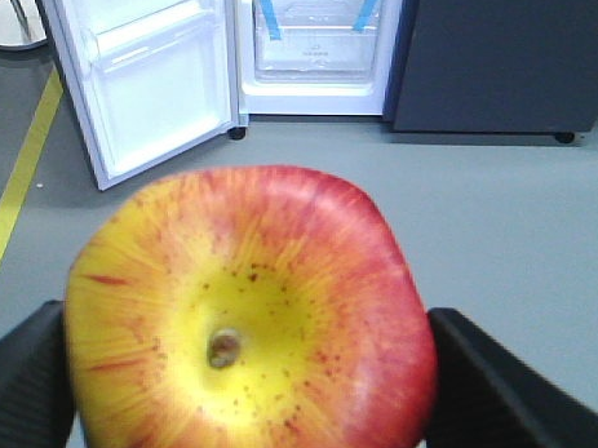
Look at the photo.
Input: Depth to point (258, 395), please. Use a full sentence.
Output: Seen from the camera, point (258, 395) lies at a depth of 0.102 m.
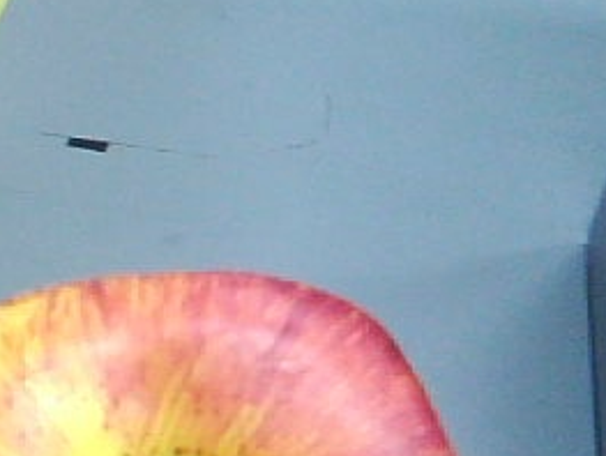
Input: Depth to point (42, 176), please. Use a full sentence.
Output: Seen from the camera, point (42, 176) lies at a depth of 1.650 m.
